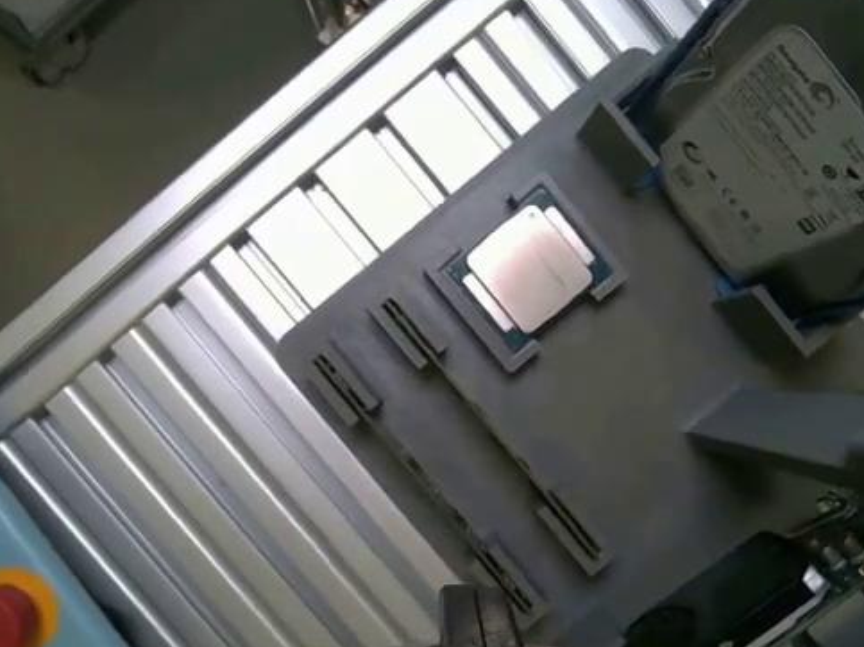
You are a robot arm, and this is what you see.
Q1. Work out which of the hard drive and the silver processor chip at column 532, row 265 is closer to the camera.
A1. the hard drive

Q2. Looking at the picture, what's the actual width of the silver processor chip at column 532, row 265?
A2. ~4.4 centimeters

